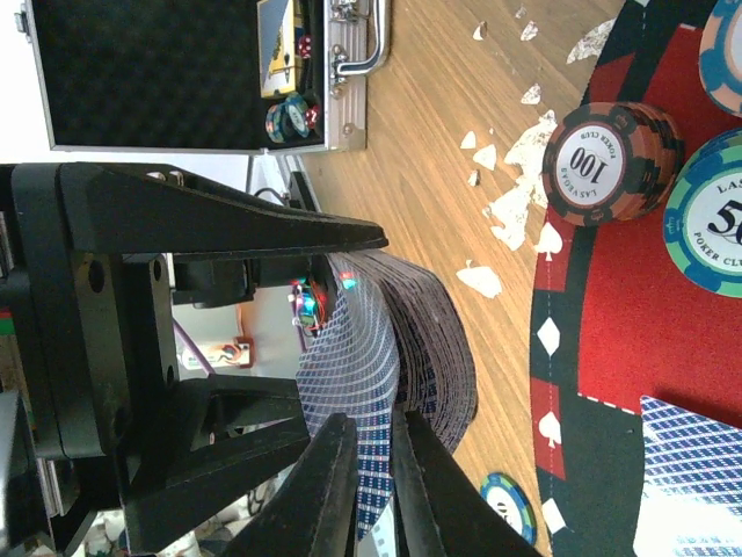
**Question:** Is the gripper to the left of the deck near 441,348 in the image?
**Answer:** yes

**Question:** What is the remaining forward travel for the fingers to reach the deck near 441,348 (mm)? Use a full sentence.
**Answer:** Measured along the approach axis, the fingertips are short of the deck near 441,348 by 15 mm.

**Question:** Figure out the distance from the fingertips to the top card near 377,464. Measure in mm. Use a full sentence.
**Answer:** From the end effector fingertips to the top card near 377,464 it is 11 mm.

